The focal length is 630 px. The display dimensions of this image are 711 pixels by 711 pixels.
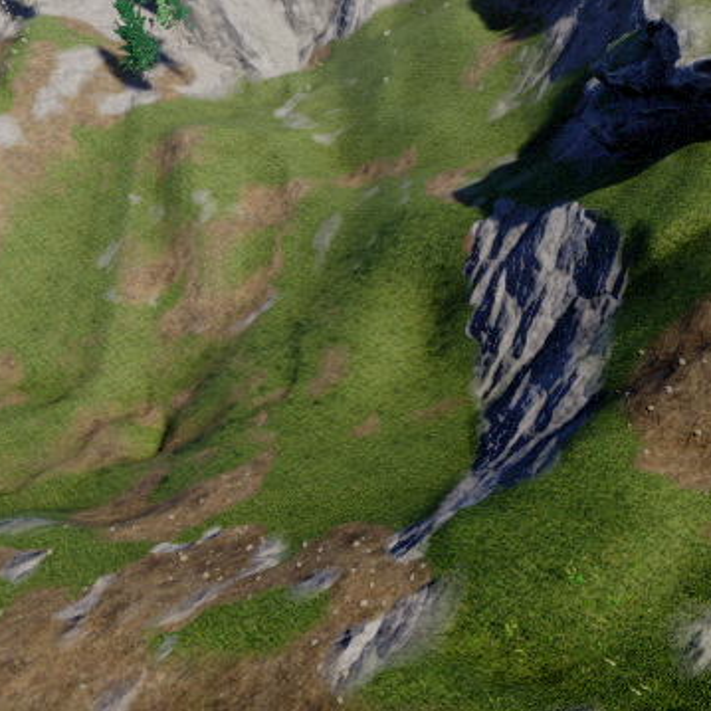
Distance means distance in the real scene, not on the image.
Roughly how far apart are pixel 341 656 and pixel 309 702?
1580 millimetres

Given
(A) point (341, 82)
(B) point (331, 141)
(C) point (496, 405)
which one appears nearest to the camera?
(C) point (496, 405)

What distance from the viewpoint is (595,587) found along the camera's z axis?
17.8 metres

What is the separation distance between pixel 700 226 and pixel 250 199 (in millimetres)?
38721

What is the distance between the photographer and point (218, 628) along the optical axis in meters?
21.9

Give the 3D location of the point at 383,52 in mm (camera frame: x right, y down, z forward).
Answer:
(3159, -30351, 65937)

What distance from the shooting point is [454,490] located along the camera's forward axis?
87.2 ft

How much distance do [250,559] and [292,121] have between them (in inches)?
1954

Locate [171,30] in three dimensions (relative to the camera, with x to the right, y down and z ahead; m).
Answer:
(-19.66, -35.37, 74.65)

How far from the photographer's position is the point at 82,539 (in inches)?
1161

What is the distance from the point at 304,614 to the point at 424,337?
2172 centimetres

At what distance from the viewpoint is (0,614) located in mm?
25325

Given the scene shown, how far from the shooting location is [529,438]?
89.1ft

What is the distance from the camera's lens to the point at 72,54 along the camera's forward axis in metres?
69.3

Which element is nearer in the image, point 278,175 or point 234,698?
point 234,698

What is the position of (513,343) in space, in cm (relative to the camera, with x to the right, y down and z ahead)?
(877, -61, 3404)

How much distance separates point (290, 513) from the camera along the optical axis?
29.3 metres

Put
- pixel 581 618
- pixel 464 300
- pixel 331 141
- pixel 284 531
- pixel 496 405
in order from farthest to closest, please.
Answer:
1. pixel 331 141
2. pixel 464 300
3. pixel 496 405
4. pixel 284 531
5. pixel 581 618

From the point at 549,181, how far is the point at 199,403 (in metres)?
26.8

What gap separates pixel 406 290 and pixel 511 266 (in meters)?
8.46

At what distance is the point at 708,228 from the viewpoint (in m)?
27.3

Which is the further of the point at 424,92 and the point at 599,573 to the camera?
the point at 424,92
